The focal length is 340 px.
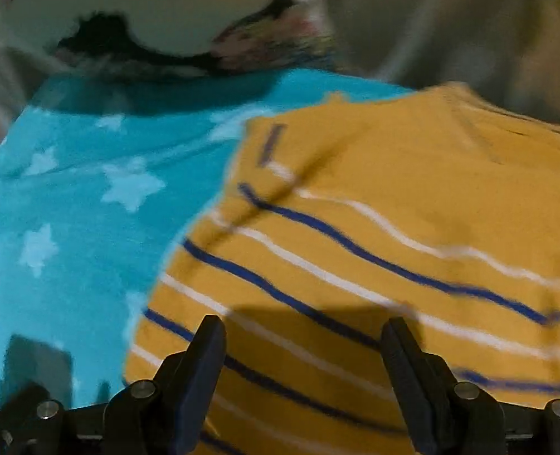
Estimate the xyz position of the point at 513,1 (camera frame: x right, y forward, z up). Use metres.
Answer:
(0.170, 0.168, 0.171)

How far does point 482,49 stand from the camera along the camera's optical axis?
0.233 m

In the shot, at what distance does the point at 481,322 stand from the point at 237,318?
0.119 m

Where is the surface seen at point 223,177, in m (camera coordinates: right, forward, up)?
(-0.042, 0.247, 0.036)

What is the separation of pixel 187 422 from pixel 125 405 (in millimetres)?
15

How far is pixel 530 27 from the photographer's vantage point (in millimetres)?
159

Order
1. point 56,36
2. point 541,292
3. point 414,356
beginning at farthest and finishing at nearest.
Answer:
point 56,36 → point 541,292 → point 414,356

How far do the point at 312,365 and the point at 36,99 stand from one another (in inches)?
19.04

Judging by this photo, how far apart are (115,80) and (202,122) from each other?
14.0cm

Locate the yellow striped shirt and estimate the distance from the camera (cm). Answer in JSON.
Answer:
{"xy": [448, 262], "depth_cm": 15.6}

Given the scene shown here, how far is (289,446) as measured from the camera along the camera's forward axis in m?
0.137

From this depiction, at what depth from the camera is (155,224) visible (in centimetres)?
24.2

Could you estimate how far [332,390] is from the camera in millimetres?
151

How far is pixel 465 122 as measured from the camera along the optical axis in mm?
214

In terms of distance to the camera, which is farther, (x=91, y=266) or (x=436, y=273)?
(x=91, y=266)

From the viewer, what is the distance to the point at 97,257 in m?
0.240

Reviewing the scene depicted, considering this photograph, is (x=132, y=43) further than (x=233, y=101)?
No

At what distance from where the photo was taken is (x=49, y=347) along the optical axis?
0.713 ft
